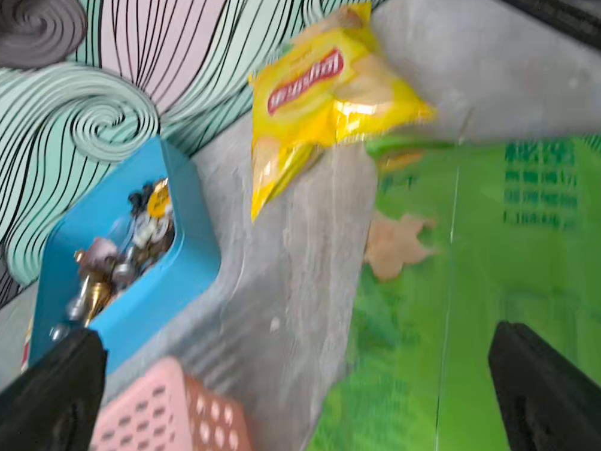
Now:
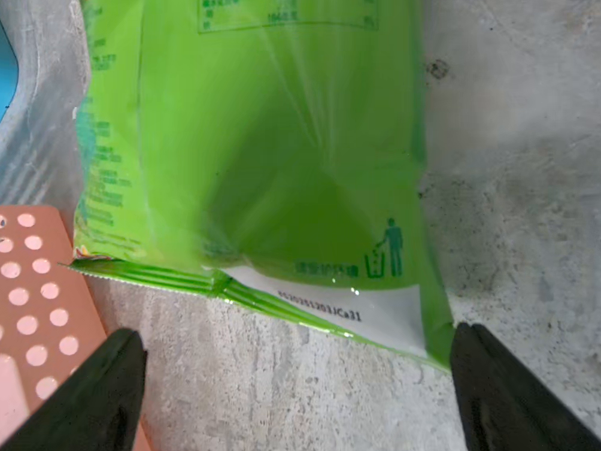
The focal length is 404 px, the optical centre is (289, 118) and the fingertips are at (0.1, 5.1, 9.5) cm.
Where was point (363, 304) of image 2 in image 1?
out of view
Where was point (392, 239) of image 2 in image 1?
out of view
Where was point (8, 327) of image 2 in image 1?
out of view
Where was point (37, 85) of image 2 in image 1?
[237, 286]
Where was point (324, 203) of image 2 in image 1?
out of view
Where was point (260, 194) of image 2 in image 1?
out of view
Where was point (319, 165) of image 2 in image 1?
out of view
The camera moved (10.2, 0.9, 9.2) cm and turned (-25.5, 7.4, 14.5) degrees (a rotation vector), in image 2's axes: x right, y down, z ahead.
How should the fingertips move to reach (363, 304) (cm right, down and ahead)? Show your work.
Same point in image 1: out of view, so can't triangulate
Estimated depth ≈ 10.1 cm
Right of the camera ≈ 1.8 cm
Down from the camera ≈ 4.3 cm
From the fingertips = (right, down, depth) − fingertips = (1.8, 4.3, 10.1) − (0.1, 5.1, 9.5) = (1.7, -0.8, 0.6) cm
Between the fingers? maybe
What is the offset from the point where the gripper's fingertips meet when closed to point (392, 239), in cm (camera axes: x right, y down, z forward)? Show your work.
Same point in image 1: out of view, so can't triangulate
Estimated depth ≈ 10.1 cm
Right of the camera ≈ 2.6 cm
Down from the camera ≈ 2.8 cm
From the fingertips = (right, down, depth) − fingertips = (2.6, 2.8, 10.1) − (0.1, 5.1, 9.5) = (2.5, -2.3, 0.6) cm
Between the fingers? no
